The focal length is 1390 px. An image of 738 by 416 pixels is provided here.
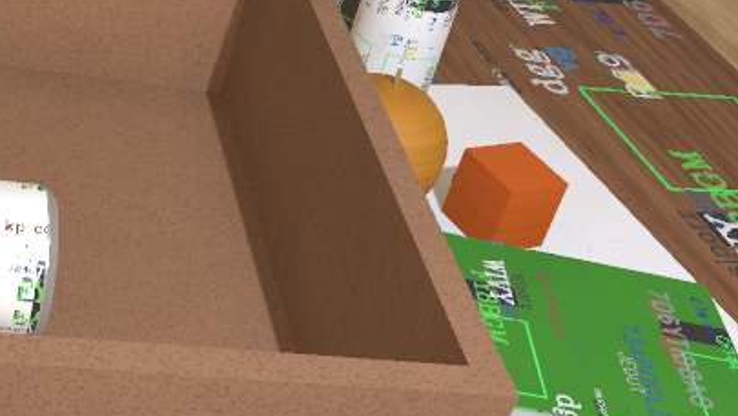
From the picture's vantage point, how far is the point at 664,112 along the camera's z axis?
0.983 meters

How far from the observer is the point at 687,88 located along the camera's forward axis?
102.9 centimetres

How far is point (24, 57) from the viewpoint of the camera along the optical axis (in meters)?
0.772

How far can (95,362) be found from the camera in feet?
1.349

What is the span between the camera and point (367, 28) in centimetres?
78.2

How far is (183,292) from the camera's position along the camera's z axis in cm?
64.7

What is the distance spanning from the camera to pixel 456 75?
3.069 ft

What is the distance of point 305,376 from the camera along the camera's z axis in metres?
0.435

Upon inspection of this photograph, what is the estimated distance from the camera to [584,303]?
0.713 meters
